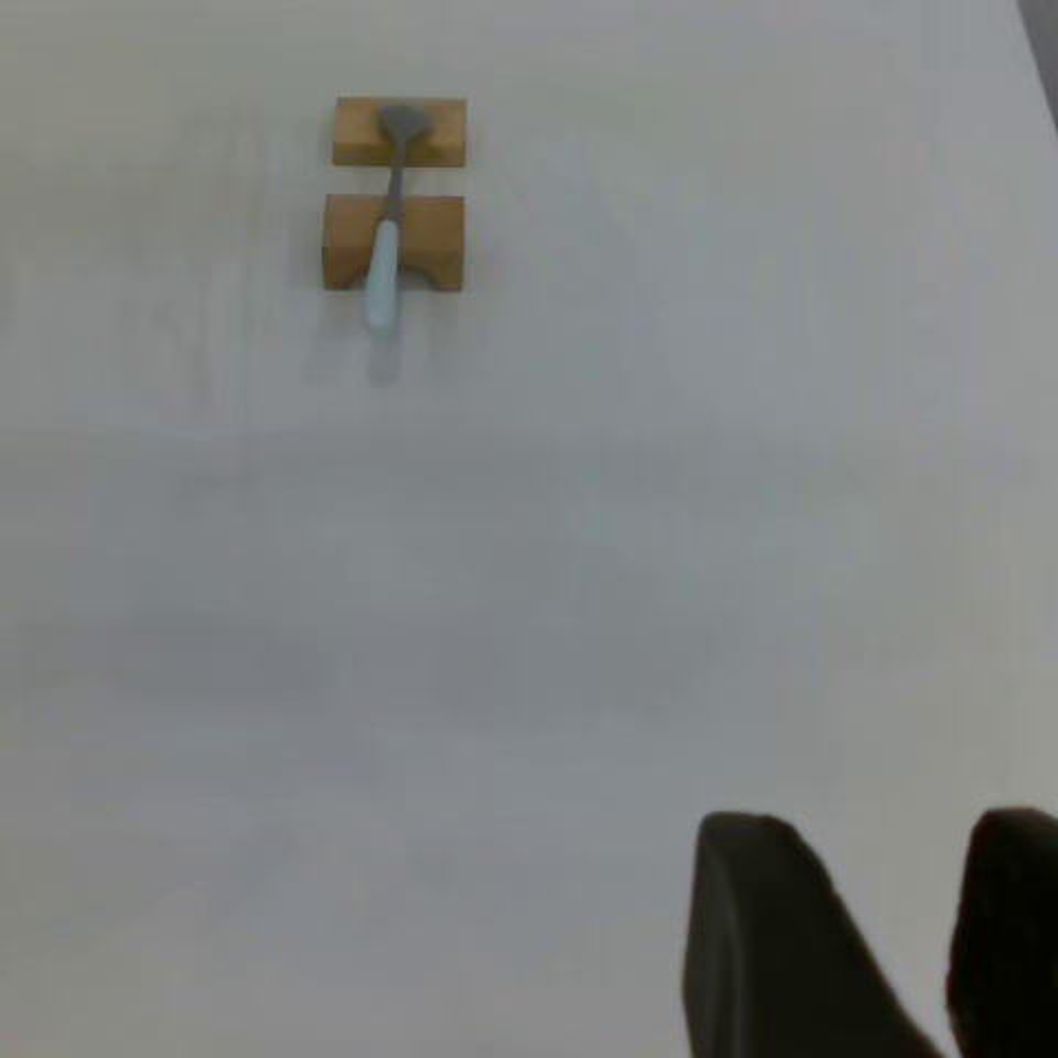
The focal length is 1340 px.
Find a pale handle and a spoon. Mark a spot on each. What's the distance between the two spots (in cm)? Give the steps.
Pale handle: pixel (380, 309), depth ≈ 55.3 cm
Spoon: pixel (404, 122), depth ≈ 62.7 cm
Difference in the image plane ≈ 10.0 cm
Depth difference = 62.7 - 55.3 = 7.4 cm
Total distance = sqrt(difference in the image plane^2 + depth difference^2) = sqrt(10.0^2 + 7.4^2) = 12.4 cm
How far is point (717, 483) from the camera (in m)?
0.540
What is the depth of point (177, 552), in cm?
52.9
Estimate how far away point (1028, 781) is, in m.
0.476
